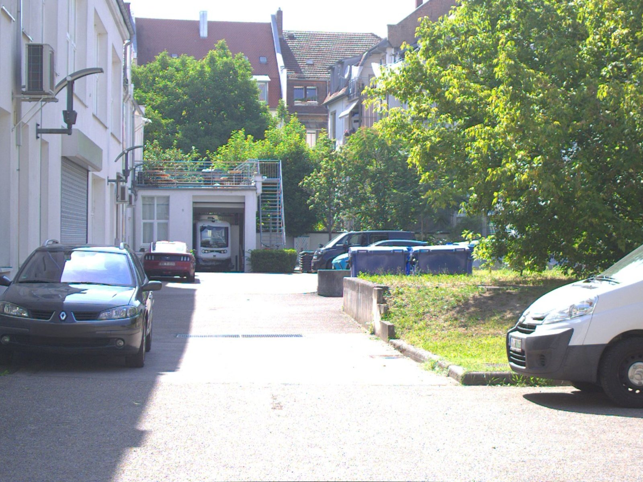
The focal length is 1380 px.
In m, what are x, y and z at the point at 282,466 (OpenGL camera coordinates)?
(-0.26, -1.47, -9.02)

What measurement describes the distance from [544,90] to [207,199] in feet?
149

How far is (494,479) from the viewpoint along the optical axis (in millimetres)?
8552

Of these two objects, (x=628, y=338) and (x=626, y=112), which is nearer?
(x=628, y=338)

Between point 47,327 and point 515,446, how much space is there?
6.51 m

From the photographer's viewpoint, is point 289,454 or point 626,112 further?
point 626,112

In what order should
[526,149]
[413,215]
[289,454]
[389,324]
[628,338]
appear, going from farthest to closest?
[413,215] > [389,324] > [526,149] > [628,338] > [289,454]

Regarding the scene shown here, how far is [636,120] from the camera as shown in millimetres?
20399

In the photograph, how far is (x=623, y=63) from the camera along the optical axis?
22847 mm

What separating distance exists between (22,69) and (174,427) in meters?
10.6

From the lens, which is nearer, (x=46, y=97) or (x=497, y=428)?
(x=497, y=428)

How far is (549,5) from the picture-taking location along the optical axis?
75.8ft

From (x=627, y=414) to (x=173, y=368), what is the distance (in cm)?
570

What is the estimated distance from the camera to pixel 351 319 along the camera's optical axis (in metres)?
25.5

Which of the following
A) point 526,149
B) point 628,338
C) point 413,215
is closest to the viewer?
point 628,338

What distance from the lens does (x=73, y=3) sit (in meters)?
27.7

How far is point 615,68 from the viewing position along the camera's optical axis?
24.0 meters

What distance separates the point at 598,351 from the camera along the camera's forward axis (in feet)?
41.0

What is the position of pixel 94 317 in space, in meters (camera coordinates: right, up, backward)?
(-2.54, -0.86, -15.41)

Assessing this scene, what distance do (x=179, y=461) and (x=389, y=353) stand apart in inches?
407

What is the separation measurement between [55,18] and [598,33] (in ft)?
31.8

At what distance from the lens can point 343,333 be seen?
74.9 ft

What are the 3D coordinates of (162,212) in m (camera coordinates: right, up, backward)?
(-7.44, 1.34, -64.57)
